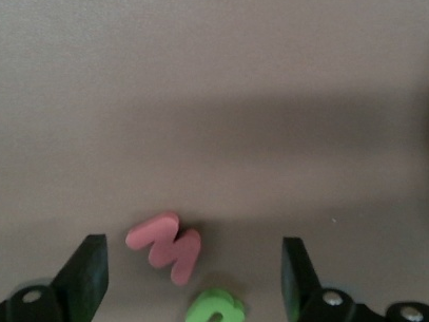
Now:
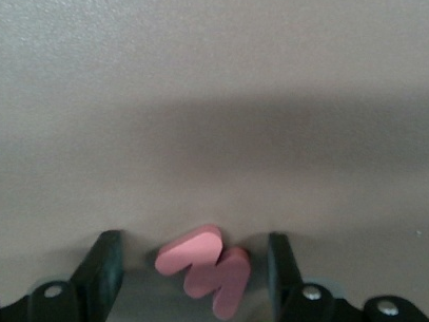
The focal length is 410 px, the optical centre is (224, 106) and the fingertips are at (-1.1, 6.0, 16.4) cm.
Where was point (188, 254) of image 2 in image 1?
[152, 233]
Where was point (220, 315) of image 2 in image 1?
[177, 281]
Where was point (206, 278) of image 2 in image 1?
[165, 252]
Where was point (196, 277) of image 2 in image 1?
[158, 251]
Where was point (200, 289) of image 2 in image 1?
[161, 261]
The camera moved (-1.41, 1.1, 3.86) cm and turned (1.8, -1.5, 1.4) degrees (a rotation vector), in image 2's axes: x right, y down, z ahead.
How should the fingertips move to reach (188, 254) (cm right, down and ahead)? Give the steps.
Match in image 1: (152, 233)
Lens distortion: small
With the camera's turn undone = (152, 233) rotated by (-1.8, 1.5, -1.4) degrees = (166, 248)
Disparity in x = 166 - 188 = -22 px
Pixels from centre = 166 - 224 = -58 px
Depth = (focal length · move right - pixels from centre · move ahead) / disparity = (410 · (-1.41) - (-58) · 3.86) / (-22) = (-578.1 - (-223.88)) / (-22) = -354.22 / (-22) = 16.1 cm
Right of the camera = (x - centre x) · depth / focal length = (188 - 224) · 16.1 / 410 = -1.4 cm
Down from the camera = (y - centre y) · depth / focal length = (254 - 106) · 16.1 / 410 = 5.8 cm
Offset = (right, down, depth) - fingertips = (-1.4, 5.8, 16.1) - (-1.1, 6.0, 16.4) = (-0.3, -0.2, -0.3) cm
Is that point where the fingertips would close? yes
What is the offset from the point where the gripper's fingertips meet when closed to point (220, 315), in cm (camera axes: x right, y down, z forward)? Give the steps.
Match in image 1: (177, 281)
Lens distortion: small
With the camera's turn undone = (177, 281) rotated by (-1.8, 1.5, -1.4) degrees = (192, 297)
Disparity in x = 192 - 220 = -28 px
Pixels from centre = 192 - 224 = -32 px
Depth = (focal length · move right - pixels from centre · move ahead) / disparity = (410 · (-1.41) - (-32) · 3.86) / (-28) = (-578.1 - (-123.52)) / (-28) = -454.58 / (-28) = 16.2 cm
Right of the camera = (x - centre x) · depth / focal length = (220 - 224) · 16.2 / 410 = -0.2 cm
Down from the camera = (y - centre y) · depth / focal length = (315 - 106) · 16.2 / 410 = 8.3 cm
Offset = (right, down, depth) - fingertips = (-0.2, 8.3, 16.2) - (-1.1, 6.0, 16.4) = (0.9, 2.3, -0.2) cm
Is that point where the fingertips would close? no
